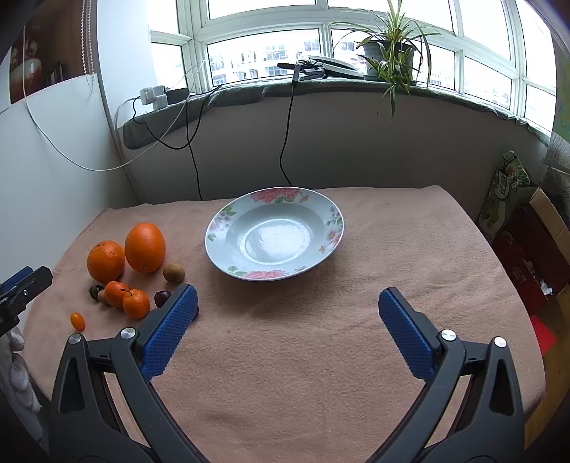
**what is distance of the floral porcelain plate at (221, 217) to the camera
Report lengths in cm. Leave out the unit.**
30.8

**Which of the surface at (349, 244) and the peach towel-covered tabletop at (285, 356) is the camera farther from?**
surface at (349, 244)

**For this image, is the surface at (141, 231) less than 19 cm away from the camera?**
no

**how far away is the surface at (419, 186) from the camera in this shot
Report lengths in cm. Leave out the unit.**
52.5

**Compute the depth of the surface at (444, 324) in camera coordinates. Report lengths in cm. Leave out the unit.**
16.5

**How far apart are the surface at (141, 231) and the peach towel-covered tabletop at (285, 356) in real space, point to point, in cm? Leave out the unit.**
24.5

**what is distance between the surface at (234, 386) and the floral porcelain plate at (221, 217)
Report lengths in cm. Leave out the unit.**
22.5

**Quick one: depth of the surface at (259, 376), in cm? Leave out the unit.**
15.8

